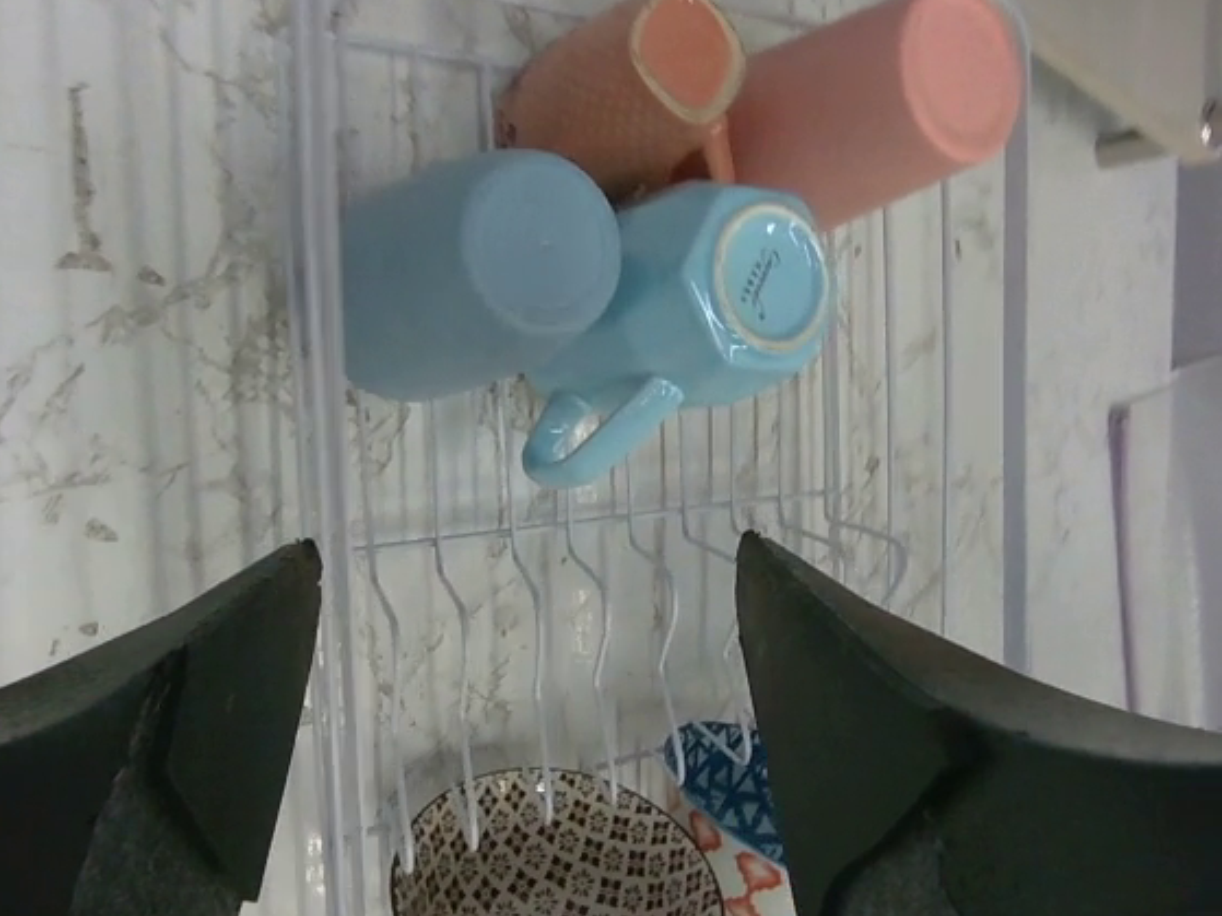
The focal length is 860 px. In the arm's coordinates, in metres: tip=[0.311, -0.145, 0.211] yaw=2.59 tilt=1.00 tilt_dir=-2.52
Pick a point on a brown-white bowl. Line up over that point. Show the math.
Brown-white bowl: pixel (597, 893)
Going straight down, the gripper lands at: (262, 511)
Gap right in the image: about 0.121 m
Gap up in the image: about -0.156 m
Image right, in the arm's axes = (cos(yaw), sin(yaw)) = (cos(2.59), sin(2.59)) = (-0.852, 0.524)
Image up, in the arm's axes = (-sin(yaw), cos(yaw)) = (-0.524, -0.852)
Move = gap right * image right + gap up * image up = 0.121 * (-0.852, 0.524) + (-0.156) * (-0.524, -0.852) = (-0.021, 0.196) m
Goal = tip + move = (0.311, -0.145) + (-0.021, 0.196) = (0.290, 0.051) m
Distance to move = sqrt((-0.021)^2 + 0.196^2) = 0.197 m
Lined up before the move (within 0.02 m)? 0.197 >= 0.02, so no
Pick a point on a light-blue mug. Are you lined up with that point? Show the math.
Light-blue mug: pixel (720, 309)
Going straight down, the gripper lands at: (262, 511)
Gap right in the image: about 0.104 m
Gap up in the image: about 0.063 m
Image right, in the arm's axes = (cos(yaw), sin(yaw)) = (cos(2.59), sin(2.59)) = (-0.852, 0.524)
Image up, in the arm's axes = (-sin(yaw), cos(yaw)) = (-0.524, -0.852)
Move = gap right * image right + gap up * image up = 0.104 * (-0.852, 0.524) + 0.063 * (-0.524, -0.852) = (-0.122, 0.001) m
Goal = tip + move = (0.311, -0.145) + (-0.122, 0.001) = (0.189, -0.144) m
Distance to move = sqrt((-0.122)^2 + 0.001^2) = 0.122 m
Lined up (within 0.02 m)? 0.122 >= 0.02, so no
